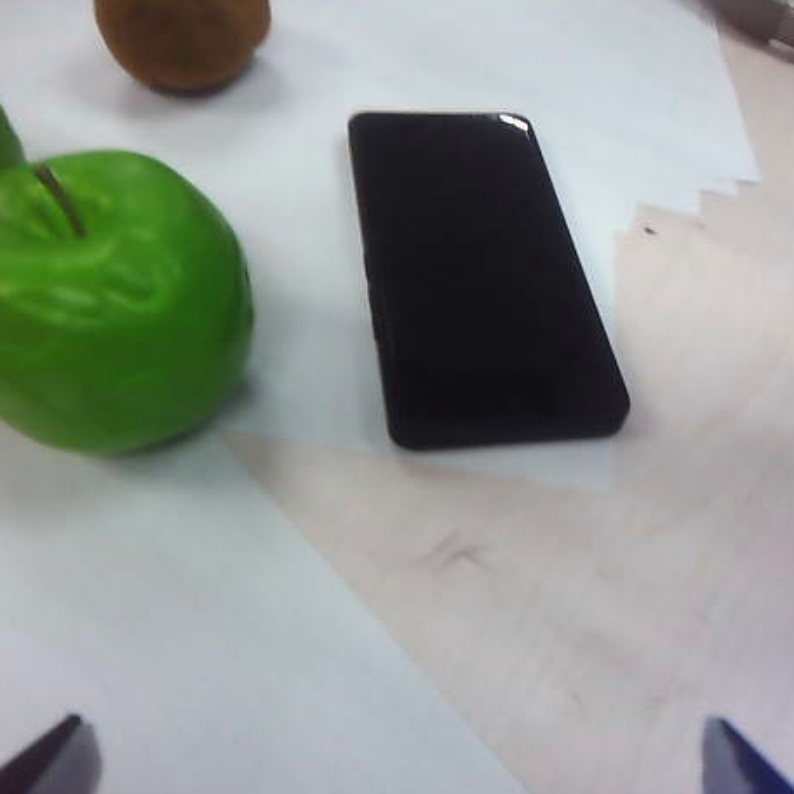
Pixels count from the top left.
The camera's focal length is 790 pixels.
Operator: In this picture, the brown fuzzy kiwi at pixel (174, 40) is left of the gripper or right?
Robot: Left.
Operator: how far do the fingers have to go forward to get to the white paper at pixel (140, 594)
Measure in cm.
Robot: 9.5 centimetres.
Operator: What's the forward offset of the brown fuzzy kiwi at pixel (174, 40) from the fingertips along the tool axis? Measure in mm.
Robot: 278 millimetres.
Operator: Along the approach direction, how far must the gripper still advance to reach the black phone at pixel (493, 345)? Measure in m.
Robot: 0.179 metres.
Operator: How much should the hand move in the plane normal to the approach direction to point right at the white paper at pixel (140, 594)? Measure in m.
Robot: 0.079 metres to the left, then 0.065 metres down.
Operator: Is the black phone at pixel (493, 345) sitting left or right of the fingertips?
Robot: Right.
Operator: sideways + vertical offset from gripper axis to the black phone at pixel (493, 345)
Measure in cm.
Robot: 1.5 centimetres to the right, then 3.0 centimetres down.
